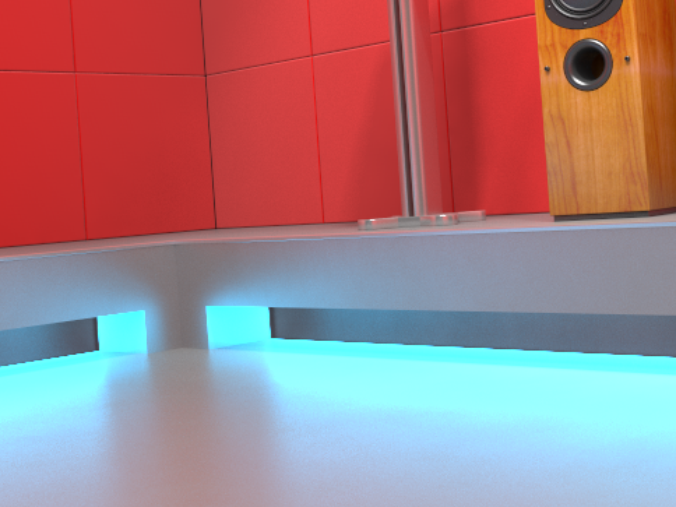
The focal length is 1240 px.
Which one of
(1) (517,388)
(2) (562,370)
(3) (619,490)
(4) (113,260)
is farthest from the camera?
(4) (113,260)

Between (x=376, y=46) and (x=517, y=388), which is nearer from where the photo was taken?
(x=517, y=388)

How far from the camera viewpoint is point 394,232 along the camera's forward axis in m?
2.42

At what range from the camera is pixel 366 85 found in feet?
11.5

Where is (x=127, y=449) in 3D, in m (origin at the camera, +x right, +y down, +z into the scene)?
(-0.29, 0.27, 1.74)

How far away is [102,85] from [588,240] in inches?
80.2

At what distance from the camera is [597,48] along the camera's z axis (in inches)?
92.2

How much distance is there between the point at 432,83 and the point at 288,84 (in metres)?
0.98

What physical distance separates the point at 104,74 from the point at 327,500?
2594 millimetres

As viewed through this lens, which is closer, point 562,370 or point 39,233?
point 562,370

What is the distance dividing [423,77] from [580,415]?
1.22 meters

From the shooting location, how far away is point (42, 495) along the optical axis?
1.49 m

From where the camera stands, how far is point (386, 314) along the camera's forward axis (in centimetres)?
272

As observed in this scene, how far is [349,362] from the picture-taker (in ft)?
8.09

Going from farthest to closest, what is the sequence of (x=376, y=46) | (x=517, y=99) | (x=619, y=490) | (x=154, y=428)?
(x=376, y=46)
(x=517, y=99)
(x=154, y=428)
(x=619, y=490)

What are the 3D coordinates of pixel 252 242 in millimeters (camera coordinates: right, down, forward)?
(-188, -25, 2716)

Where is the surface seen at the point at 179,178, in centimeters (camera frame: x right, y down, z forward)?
(-50, -24, 393)

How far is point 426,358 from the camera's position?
2.45 metres

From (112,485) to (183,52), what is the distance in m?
2.61

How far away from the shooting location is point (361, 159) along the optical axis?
3551 millimetres

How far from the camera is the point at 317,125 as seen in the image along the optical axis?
3.66 meters

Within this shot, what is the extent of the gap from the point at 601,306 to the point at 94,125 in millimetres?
2042

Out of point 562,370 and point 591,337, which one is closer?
point 562,370
